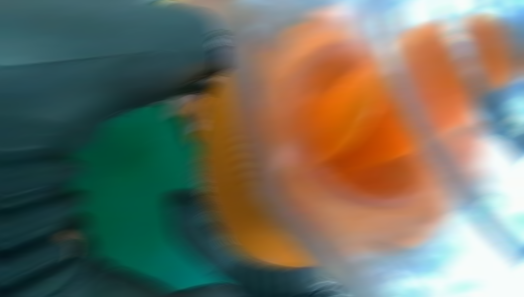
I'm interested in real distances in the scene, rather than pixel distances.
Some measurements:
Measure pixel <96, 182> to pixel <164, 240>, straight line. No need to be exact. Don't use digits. one hundred two millimetres
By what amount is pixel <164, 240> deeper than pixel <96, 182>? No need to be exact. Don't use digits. fifty-six millimetres
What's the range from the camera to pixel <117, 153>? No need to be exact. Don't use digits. two hundred seventy-four millimetres
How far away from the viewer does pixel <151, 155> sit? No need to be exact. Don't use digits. three hundred thirteen millimetres
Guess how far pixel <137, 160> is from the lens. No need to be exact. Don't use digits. two hundred ninety-four millimetres
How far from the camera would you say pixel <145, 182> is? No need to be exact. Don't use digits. two hundred ninety-eight millimetres
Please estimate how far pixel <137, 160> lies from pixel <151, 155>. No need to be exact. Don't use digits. twenty-one millimetres
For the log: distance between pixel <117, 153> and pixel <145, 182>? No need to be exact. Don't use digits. forty-five millimetres
